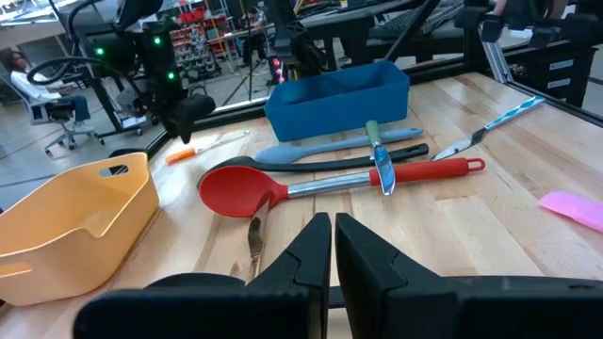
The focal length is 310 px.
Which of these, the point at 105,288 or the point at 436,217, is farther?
the point at 105,288

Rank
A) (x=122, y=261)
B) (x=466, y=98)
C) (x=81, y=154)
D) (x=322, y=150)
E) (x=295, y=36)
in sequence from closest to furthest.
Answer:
(x=122, y=261)
(x=322, y=150)
(x=466, y=98)
(x=295, y=36)
(x=81, y=154)

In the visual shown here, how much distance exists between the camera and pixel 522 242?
25.5 cm

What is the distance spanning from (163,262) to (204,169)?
226 mm

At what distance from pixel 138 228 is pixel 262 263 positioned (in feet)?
0.626

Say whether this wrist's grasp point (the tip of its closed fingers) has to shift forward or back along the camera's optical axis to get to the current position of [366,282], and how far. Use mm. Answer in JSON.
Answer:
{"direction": "back", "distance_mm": 40}

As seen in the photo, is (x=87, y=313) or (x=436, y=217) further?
(x=436, y=217)

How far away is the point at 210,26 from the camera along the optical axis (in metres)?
4.487

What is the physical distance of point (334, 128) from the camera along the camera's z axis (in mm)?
545

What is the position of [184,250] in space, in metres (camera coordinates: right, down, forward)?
(-0.140, 0.091, 0.355)

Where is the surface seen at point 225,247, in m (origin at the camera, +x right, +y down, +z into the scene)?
(-0.088, 0.084, 0.343)

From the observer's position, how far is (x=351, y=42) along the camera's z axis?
0.984 metres

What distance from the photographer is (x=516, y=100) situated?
50.2cm

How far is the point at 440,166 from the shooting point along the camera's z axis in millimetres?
356

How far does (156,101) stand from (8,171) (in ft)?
15.441

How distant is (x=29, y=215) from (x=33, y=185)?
370.7cm

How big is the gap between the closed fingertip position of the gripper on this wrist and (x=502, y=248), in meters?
0.219

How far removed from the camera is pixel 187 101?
0.512m

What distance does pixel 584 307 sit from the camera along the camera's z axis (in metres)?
0.035

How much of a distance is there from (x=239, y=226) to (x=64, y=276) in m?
0.185

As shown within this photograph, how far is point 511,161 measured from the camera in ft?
1.170

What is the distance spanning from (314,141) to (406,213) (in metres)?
0.254

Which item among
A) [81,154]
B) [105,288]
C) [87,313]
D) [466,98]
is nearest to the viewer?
[87,313]

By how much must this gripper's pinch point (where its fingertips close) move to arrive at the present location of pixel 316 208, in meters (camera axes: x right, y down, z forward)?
(0.004, 0.025, 0.256)

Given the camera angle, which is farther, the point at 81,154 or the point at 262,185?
the point at 81,154

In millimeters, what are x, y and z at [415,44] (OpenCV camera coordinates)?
(314, -361, 860)

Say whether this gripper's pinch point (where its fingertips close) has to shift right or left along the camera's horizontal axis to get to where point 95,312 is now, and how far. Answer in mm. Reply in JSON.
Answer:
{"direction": "left", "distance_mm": 35}
